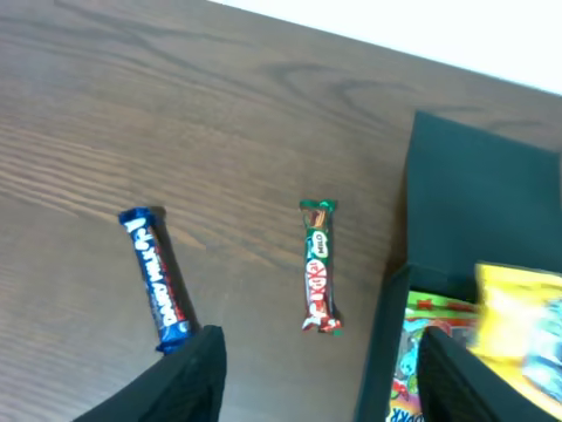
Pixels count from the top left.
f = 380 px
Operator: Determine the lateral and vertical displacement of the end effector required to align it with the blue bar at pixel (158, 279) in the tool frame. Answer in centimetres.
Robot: The gripper should go 14.6 centimetres to the left and 13.5 centimetres down.
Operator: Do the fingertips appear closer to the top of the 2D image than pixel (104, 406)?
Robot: Yes.
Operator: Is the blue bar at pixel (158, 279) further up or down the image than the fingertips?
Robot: In the image, the blue bar at pixel (158, 279) appears further up.
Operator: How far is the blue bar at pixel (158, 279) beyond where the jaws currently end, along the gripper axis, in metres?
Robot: Roughly 0.211 metres.
